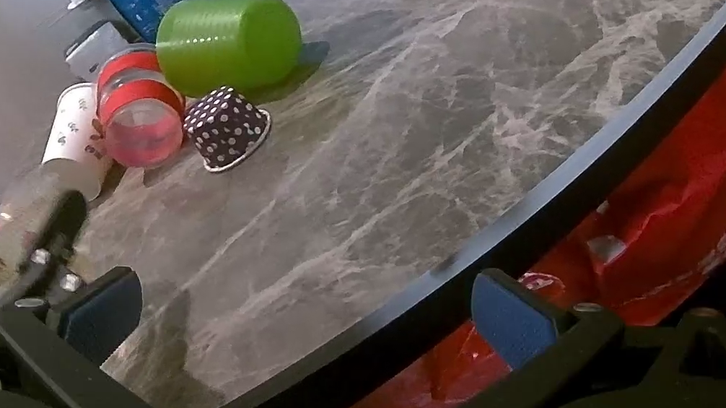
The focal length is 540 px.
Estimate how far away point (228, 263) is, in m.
0.243
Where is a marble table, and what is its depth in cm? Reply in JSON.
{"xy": [495, 84], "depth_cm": 22.3}
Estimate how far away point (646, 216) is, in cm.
30.7
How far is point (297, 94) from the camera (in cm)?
32.7
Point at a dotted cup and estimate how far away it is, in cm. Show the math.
Position in the image: (228, 127)
Endpoints: (193, 146), (260, 108)
Apparent size = √((260 - 193)² + (146 - 108)²) = 77 px
Actual size ≈ 4.5 cm
Depth = focal length × actual size / apparent size = 540 × 4.5 / 77 = 31.6 cm
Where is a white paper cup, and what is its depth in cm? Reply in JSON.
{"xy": [76, 145], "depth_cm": 39.0}
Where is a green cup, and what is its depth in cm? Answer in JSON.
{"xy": [232, 55], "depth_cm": 32.9}
